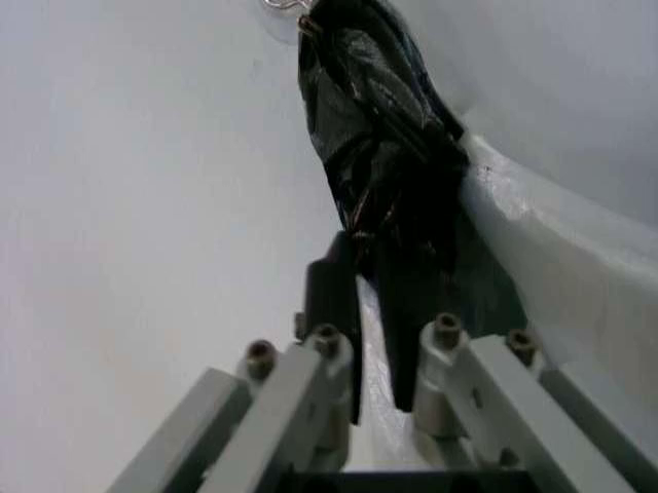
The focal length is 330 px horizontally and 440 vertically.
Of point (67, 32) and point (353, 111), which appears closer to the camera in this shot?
point (353, 111)

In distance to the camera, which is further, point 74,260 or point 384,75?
point 74,260

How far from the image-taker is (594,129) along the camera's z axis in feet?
0.38

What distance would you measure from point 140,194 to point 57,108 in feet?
0.23

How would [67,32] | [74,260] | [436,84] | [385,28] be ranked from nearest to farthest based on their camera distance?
[385,28]
[436,84]
[67,32]
[74,260]

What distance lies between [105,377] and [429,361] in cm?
31.6

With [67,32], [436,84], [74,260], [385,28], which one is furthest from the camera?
[74,260]

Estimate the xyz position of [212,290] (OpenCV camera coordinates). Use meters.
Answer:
(-0.071, 0.019, 0.211)

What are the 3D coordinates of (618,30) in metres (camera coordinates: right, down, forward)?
(0.094, -0.053, 0.105)

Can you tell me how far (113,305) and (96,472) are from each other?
224 millimetres

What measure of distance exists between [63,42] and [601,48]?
0.847ft

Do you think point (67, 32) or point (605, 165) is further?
point (67, 32)

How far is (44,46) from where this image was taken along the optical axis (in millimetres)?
196

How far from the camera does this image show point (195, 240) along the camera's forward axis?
7.96 inches

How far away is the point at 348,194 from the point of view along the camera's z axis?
11.6 cm

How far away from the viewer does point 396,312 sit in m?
0.09

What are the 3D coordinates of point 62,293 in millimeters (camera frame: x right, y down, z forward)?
(-221, 27, 279)

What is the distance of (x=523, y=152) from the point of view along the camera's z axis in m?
0.12

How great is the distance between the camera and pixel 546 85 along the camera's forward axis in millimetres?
116

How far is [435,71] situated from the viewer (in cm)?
12.7

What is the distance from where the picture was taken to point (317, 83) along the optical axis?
0.11m

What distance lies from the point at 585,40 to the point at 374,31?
0.234 feet
